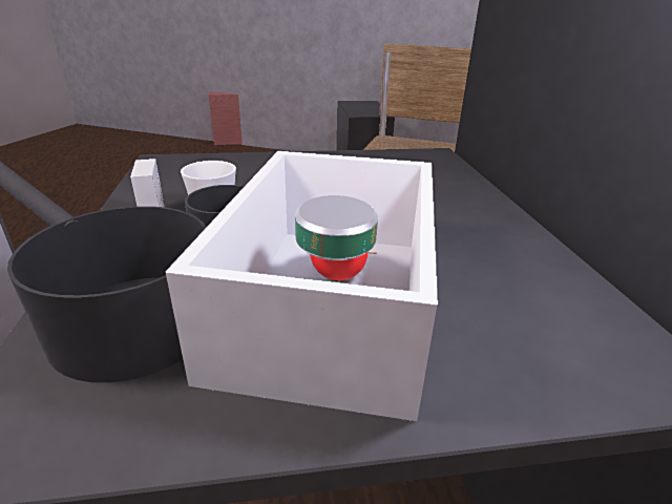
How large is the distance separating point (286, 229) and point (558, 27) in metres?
0.496

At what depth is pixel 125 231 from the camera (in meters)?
0.496

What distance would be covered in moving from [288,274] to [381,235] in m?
0.147

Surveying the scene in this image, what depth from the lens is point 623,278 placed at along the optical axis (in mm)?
556

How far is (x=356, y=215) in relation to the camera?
1.462 feet

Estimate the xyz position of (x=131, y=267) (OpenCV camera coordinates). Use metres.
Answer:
(-0.238, 0.018, 0.518)

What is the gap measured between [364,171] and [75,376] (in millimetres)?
385

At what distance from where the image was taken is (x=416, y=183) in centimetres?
56.5

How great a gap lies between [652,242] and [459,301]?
0.760ft

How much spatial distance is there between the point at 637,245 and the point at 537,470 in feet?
1.493

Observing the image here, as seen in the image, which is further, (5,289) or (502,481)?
(5,289)

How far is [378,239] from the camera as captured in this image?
0.615m

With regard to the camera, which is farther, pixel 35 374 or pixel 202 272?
pixel 35 374

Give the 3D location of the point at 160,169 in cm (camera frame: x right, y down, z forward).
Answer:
(-33.9, -15.9, 85.7)

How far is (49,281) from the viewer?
0.448 meters

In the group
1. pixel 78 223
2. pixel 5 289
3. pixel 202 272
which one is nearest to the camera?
pixel 202 272

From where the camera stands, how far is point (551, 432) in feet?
1.182

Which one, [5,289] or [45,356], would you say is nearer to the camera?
[45,356]

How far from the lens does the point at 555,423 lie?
36.8cm

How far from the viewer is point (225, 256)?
1.358 feet

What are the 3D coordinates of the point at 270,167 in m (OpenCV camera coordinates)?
(-0.079, -0.101, 0.534)

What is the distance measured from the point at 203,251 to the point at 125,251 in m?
0.192

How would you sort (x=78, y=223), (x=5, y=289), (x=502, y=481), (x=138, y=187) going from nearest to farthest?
(x=78, y=223)
(x=138, y=187)
(x=502, y=481)
(x=5, y=289)
